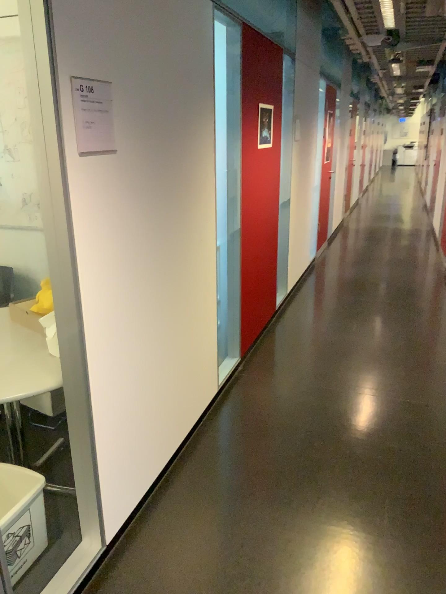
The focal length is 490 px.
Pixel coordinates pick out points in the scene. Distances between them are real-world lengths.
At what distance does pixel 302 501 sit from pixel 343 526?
212mm

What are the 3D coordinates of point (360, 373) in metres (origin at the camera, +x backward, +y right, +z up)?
(-3.33, 0.93, -0.56)

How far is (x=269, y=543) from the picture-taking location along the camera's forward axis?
195 cm

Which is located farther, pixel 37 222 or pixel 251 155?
pixel 251 155

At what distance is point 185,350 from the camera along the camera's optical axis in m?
2.47

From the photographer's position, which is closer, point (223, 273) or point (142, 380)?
point (142, 380)

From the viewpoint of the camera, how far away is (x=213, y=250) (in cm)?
294

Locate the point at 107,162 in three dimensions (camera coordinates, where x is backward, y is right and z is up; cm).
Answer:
(-163, -38, 42)

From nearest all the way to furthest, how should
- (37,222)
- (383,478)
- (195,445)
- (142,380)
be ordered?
(142,380), (383,478), (195,445), (37,222)

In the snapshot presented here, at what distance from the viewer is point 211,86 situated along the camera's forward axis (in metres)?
2.55

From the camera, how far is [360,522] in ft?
6.72

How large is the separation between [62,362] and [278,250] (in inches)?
112

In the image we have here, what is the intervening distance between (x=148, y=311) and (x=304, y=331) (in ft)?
7.44

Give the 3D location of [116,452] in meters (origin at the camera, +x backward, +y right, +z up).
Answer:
(-1.88, -0.40, -0.62)

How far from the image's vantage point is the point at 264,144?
3.53 metres

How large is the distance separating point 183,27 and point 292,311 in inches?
112

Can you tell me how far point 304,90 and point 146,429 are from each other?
13.0 feet

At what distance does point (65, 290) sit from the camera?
156 cm

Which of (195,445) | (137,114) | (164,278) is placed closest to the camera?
(137,114)

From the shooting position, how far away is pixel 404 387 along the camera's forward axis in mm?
3139

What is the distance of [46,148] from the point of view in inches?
56.7

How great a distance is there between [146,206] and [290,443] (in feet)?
4.80

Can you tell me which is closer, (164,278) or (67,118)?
(67,118)
